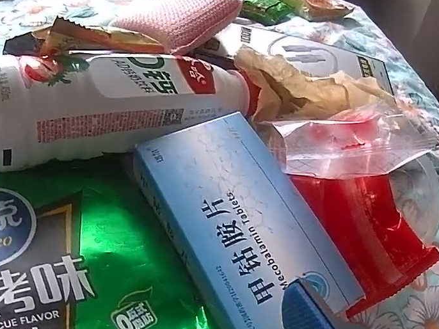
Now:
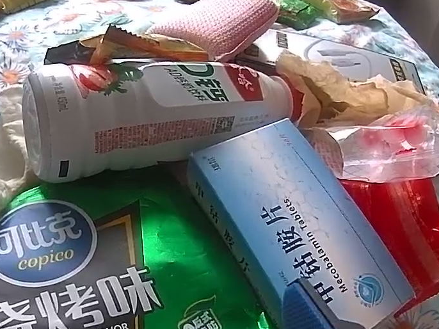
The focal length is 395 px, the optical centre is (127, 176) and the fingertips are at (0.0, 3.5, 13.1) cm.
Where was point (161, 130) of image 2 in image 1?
[105, 121]
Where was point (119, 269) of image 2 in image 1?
[55, 257]
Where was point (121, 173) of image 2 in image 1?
[68, 163]
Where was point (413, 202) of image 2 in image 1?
[366, 200]
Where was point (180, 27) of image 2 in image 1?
[139, 20]
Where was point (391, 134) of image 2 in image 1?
[340, 129]
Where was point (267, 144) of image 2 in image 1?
[215, 137]
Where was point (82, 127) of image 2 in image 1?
[25, 116]
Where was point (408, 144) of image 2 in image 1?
[358, 139]
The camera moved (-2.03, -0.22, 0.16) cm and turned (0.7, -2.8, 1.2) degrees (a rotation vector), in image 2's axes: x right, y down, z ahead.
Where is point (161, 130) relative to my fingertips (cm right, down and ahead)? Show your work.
Same point in image 1: (105, 121)
Lens distortion: small
Without the rotation = (105, 121) rotated by (-0.7, 2.8, -1.2) degrees = (123, 126)
Shift in x = 123 - 161 = -38 px
Pixels from centre = 123 - 127 = -4 px
Depth = (focal length · move right - pixels from centre · move ahead) / shift = (395 · (-2.03) - (-4) · 0.16) / (-38) = (-801.85 - (-0.64)) / (-38) = -801.21 / (-38) = 21.1 cm
Right of the camera = (x - centre x) · depth / focal length = (161 - 127) · 21.1 / 395 = 1.8 cm
Down from the camera = (y - centre y) · depth / focal length = (130 - 176) · 21.1 / 395 = -2.5 cm
From the fingertips = (right, down, depth) - fingertips = (1.8, -2.5, 21.1) - (0.0, 3.5, 13.1) = (1.8, -6.0, 8.0) cm
Between the fingers? no
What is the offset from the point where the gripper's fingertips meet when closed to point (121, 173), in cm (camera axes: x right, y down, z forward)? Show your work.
Same point in image 1: (68, 163)
Lens distortion: small
Without the rotation = (68, 163) rotated by (-0.7, 2.8, -1.2) degrees = (87, 169)
Shift in x = 87 - 121 = -34 px
Pixels from centre = 87 - 127 = -40 px
Depth = (focal length · move right - pixels from centre · move ahead) / shift = (395 · (-2.03) - (-40) · 0.16) / (-34) = (-801.85 - (-6.4)) / (-34) = -795.45 / (-34) = 23.4 cm
Right of the camera = (x - centre x) · depth / focal length = (121 - 127) · 23.4 / 395 = -0.4 cm
Down from the camera = (y - centre y) · depth / focal length = (173 - 176) · 23.4 / 395 = -0.2 cm
From the fingertips = (right, down, depth) - fingertips = (-0.4, -0.2, 23.4) - (0.0, 3.5, 13.1) = (-0.4, -3.7, 10.3) cm
Between the fingers? no
